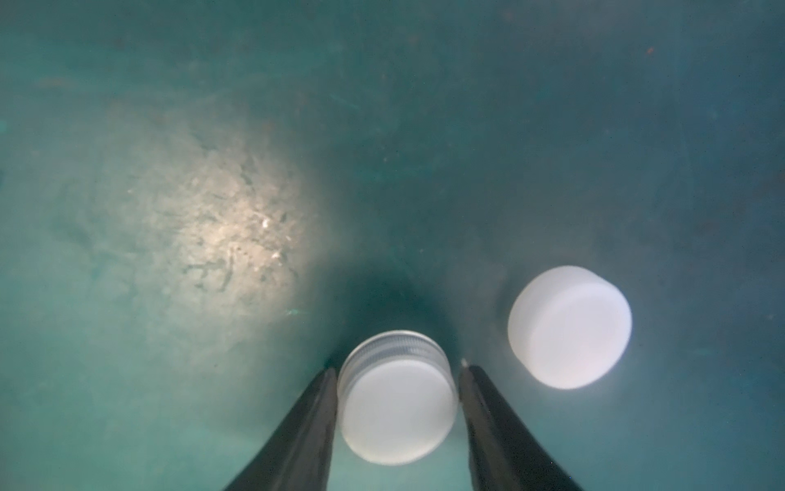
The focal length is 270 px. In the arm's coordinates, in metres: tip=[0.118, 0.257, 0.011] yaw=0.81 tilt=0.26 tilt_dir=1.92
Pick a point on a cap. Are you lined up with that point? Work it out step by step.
Cap: at (398, 417)
Going straight down, the gripper lands at: (394, 387)
Gap right in the picture: about -0.001 m
Gap up in the picture: about 0.001 m
Picture right, in the arm's axes = (cos(yaw), sin(yaw)) = (cos(0.81), sin(0.81)) = (0.689, 0.724)
Picture up, in the arm's axes = (-sin(yaw), cos(yaw)) = (-0.724, 0.689)
Move = gap right * picture right + gap up * picture up = -0.001 * (0.689, 0.724) + 0.001 * (-0.724, 0.689) = (-0.001, 0.000) m
Target = tip + move = (0.118, 0.257) + (-0.001, 0.000) = (0.117, 0.257) m
Length of the move = sqrt((-0.001)^2 + 0.000^2) = 0.001 m
Lined up (within 0.02 m)? 0.001 < 0.02, so yes
